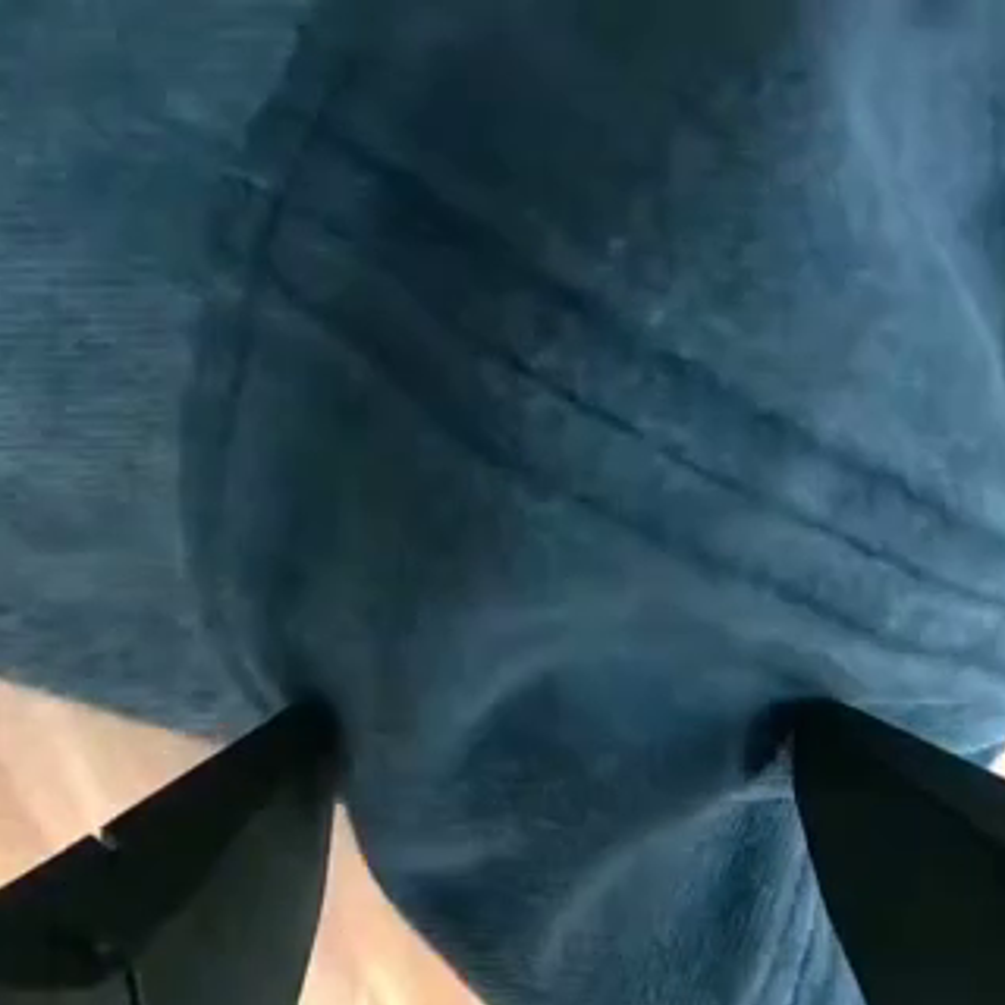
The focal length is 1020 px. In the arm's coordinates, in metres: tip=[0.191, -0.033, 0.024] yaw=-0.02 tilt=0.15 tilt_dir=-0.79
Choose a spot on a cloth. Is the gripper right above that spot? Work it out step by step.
Cloth: pixel (714, 350)
Where the gripper would land: (586, 738)
Gap right in the picture ≈ 0.007 m
Gap up in the picture ≈ 0.044 m
Picture right, in the arm's axes = (cos(yaw), sin(yaw)) = (cos(-0.02), sin(-0.02)) = (1.000, -0.020)
Picture up, in the arm's axes = (-sin(yaw), cos(yaw)) = (0.020, 1.000)
Move = gap right × picture right + gap up × picture up = 0.007 × (1.000, -0.020) + 0.044 × (0.020, 1.000) = (0.008, 0.044) m
Goal = tip + move = (0.191, -0.033) + (0.008, 0.044) = (0.199, 0.011) m
Distance to move = √(0.008² + 0.044²) = 0.045 m
Lined up (within 0.02 m)? 0.045 ≥ 0.02, so no
